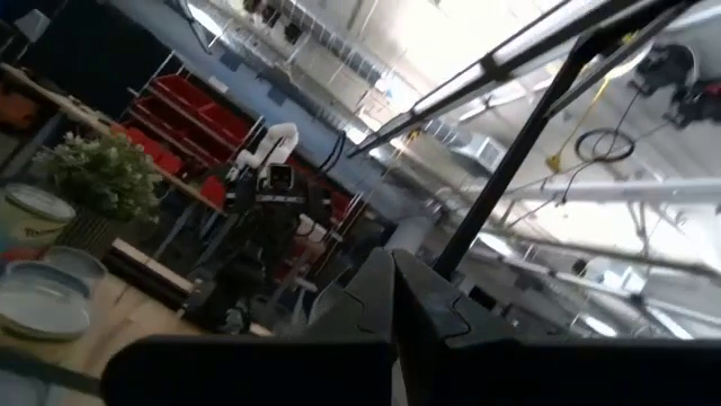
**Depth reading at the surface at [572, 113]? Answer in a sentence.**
Seen from the camera, the surface at [572, 113] lies at a depth of 3.0 metres.

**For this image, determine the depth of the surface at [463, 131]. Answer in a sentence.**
The z-distance from the camera to the surface at [463, 131] is 4.4 metres.

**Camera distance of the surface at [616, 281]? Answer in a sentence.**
The range from the camera to the surface at [616, 281] is 4.4 metres.

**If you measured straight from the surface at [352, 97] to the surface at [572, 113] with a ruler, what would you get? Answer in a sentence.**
The 3D distance between the surface at [352, 97] and the surface at [572, 113] comes to 2.6 metres.

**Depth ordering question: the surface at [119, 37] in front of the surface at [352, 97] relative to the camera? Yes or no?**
Yes

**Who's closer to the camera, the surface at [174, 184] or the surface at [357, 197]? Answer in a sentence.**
Of the two, the surface at [174, 184] and the surface at [357, 197], the one nearest the camera is the surface at [174, 184].

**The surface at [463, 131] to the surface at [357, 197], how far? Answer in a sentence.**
The distance of the surface at [463, 131] from the surface at [357, 197] is about 1.7 metres.

